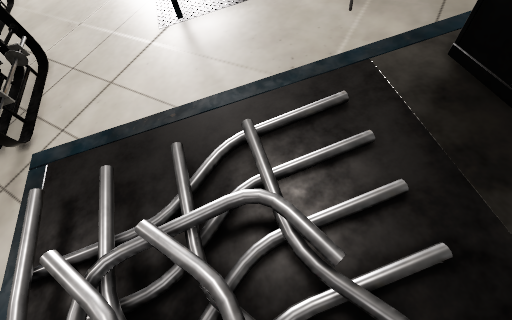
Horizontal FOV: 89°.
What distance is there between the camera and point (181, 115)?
0.623 metres

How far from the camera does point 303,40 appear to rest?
213.6cm

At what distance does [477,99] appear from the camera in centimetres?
51.2

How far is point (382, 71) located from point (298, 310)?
51.8cm

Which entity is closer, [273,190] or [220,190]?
[273,190]

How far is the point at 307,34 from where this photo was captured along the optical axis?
216.6 centimetres

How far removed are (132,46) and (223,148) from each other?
2516 mm

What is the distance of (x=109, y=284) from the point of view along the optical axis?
0.405 metres

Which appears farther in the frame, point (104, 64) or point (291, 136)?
point (104, 64)

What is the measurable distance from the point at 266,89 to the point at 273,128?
130 mm

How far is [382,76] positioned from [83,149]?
28.02 inches

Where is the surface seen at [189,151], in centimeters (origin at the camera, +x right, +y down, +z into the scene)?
(-14.4, -1.8, 56.5)

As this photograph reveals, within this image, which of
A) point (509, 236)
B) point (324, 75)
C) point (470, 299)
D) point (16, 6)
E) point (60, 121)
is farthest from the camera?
point (16, 6)

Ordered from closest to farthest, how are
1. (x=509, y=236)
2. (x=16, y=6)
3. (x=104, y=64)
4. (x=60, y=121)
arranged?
(x=509, y=236), (x=60, y=121), (x=104, y=64), (x=16, y=6)

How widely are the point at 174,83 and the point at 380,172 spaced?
199.8 centimetres

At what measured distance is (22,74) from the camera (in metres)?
2.551

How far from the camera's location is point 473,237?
0.395 metres

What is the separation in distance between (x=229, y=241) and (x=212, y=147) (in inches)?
8.08

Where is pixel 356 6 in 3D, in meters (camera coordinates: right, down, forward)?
(0.864, -1.320, 2.243)

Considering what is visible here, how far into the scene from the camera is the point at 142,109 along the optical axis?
2044mm

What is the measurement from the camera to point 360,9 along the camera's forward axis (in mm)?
2214

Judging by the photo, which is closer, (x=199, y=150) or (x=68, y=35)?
(x=199, y=150)

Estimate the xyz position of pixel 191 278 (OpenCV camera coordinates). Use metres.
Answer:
(-0.107, 0.197, 0.433)
